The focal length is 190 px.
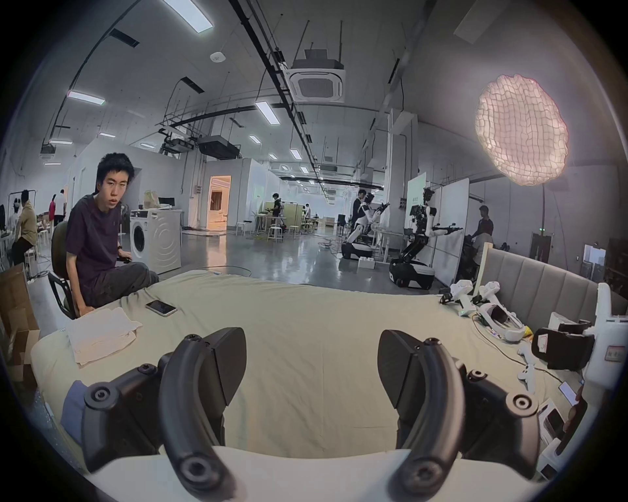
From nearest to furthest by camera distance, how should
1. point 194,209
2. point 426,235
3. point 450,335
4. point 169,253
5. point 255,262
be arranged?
1. point 450,335
2. point 169,253
3. point 426,235
4. point 255,262
5. point 194,209

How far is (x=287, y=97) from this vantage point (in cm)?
345.7

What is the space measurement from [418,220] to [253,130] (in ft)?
22.51

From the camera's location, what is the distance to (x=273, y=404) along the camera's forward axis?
299 millimetres

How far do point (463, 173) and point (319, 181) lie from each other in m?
6.23

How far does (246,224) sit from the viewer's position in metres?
6.27

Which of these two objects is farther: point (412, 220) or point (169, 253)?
point (412, 220)

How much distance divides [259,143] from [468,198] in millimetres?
7466

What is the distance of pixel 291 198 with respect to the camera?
704.5 cm

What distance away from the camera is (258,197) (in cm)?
690.5

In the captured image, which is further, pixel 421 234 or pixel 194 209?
pixel 194 209

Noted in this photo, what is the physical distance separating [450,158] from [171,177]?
1100.5 cm

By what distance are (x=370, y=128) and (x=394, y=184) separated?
2465 millimetres

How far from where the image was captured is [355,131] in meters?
6.02

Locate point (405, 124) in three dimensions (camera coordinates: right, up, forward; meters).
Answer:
(2.197, 3.091, 3.440)

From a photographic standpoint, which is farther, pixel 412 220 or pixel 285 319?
pixel 412 220

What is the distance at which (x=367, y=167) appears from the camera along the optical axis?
6.68 meters

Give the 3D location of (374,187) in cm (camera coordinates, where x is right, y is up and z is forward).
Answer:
(226.5, 244.8, 652.5)

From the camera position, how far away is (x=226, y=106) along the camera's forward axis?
14.248 feet

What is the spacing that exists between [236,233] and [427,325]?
6.28 metres

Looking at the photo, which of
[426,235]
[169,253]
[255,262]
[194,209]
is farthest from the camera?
[194,209]

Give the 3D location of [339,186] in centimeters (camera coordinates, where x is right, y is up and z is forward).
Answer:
(94.6, 250.8, 684.2)

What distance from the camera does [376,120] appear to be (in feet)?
15.82
